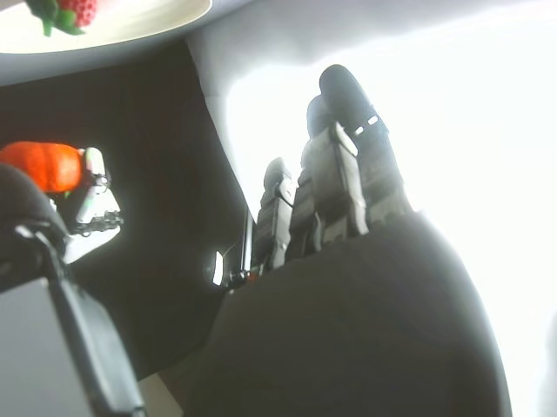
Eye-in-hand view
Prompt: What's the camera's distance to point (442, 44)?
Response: Roughly 30.9 centimeters

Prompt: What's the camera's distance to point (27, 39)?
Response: Roughly 26.5 centimeters

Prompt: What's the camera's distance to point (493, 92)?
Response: Roughly 29.8 centimeters

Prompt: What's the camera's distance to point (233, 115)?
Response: Roughly 58.6 centimeters

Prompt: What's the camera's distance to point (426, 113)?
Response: Roughly 34.6 centimeters

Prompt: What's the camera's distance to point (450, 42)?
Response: Roughly 30.4 centimeters

